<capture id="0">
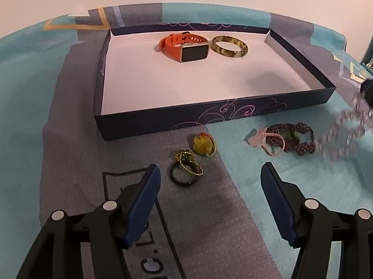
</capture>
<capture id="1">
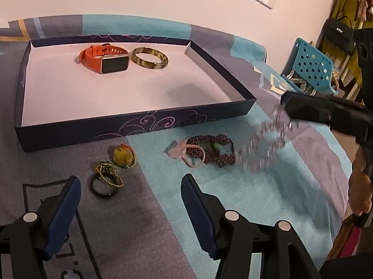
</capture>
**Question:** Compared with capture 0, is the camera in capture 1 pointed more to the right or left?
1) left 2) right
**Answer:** 2)

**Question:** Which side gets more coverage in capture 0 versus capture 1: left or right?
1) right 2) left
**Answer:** 2)

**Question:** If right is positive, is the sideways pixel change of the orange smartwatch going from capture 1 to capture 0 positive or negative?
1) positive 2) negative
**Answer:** 1)

